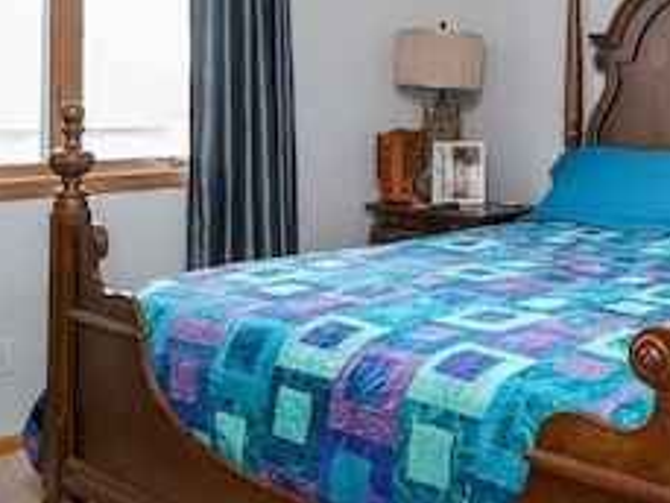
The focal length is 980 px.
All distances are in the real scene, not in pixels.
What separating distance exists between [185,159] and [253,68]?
0.44m

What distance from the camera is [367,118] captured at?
14.8ft

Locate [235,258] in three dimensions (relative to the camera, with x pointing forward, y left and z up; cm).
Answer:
(404, 37, -2)

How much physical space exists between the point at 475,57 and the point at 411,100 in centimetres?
45

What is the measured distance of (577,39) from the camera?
4.10 metres

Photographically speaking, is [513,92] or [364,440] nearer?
[364,440]

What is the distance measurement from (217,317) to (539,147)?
2493 millimetres

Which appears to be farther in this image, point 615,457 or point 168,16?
point 168,16

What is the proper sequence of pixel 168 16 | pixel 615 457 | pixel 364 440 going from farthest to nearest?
pixel 168 16, pixel 364 440, pixel 615 457

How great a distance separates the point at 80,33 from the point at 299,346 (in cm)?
211

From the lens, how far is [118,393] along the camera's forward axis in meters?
2.60

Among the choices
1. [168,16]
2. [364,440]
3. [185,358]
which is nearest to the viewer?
[364,440]

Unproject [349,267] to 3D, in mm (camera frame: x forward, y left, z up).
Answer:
(2772, -50, -40)

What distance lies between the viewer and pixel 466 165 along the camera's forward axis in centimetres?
431

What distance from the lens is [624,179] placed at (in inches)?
138

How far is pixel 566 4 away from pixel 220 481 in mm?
2806

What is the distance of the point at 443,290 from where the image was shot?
7.83 feet

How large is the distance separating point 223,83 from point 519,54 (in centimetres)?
141

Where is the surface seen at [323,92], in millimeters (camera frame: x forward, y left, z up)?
(4359, 42, 702)

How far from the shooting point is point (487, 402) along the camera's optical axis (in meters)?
1.67

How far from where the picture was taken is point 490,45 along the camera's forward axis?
461cm

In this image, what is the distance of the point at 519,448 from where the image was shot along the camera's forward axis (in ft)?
5.26

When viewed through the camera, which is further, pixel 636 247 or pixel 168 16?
pixel 168 16
